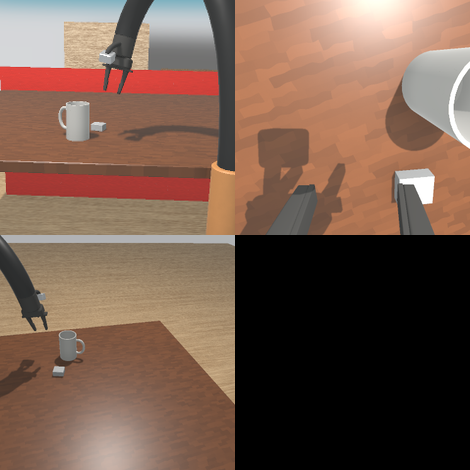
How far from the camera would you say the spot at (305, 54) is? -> Roughly 22.3 cm.
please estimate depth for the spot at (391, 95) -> Roughly 23.6 cm.
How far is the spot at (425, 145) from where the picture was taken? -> Roughly 25.2 cm.
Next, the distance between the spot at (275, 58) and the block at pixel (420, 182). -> Roughly 18.7 cm.
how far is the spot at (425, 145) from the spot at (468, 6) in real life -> Roughly 14.7 cm.
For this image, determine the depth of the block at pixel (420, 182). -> Roughly 23.9 cm.
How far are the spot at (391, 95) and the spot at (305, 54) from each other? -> Roughly 8.9 cm.
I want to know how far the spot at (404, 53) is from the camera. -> Roughly 22.7 cm.
